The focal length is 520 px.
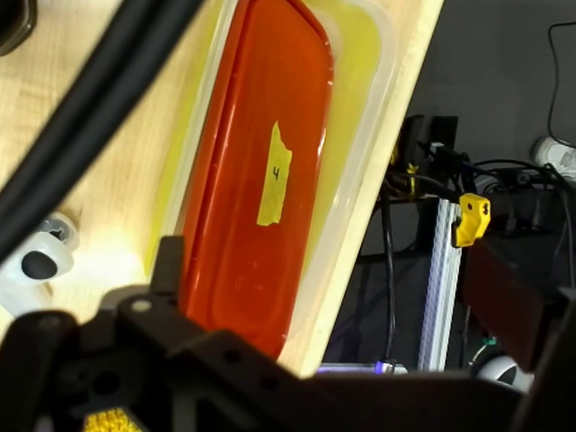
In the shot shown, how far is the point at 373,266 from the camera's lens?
68.9cm

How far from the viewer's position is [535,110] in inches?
70.67

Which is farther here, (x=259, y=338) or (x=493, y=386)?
(x=259, y=338)

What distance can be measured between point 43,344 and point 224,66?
21.0 cm

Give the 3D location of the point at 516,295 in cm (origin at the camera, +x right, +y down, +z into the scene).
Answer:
(5.9, 2.0, 14.3)

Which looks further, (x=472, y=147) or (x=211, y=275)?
(x=472, y=147)

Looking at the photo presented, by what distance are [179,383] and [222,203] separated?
0.190 meters

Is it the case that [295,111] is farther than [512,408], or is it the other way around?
[295,111]

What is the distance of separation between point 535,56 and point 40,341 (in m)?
1.891

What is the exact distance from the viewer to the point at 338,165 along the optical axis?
0.364m

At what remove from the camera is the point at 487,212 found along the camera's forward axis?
0.646 m

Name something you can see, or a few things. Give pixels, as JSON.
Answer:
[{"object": "thick dark cable", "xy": [84, 113]}]

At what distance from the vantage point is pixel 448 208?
0.692 meters

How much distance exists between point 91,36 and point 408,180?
20.12 inches

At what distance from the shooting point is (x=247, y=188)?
0.970ft

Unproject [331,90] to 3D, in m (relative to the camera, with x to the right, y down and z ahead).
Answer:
(0.031, -0.089, 0.374)

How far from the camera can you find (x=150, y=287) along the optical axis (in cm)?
12.3

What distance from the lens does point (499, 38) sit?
1.637 metres
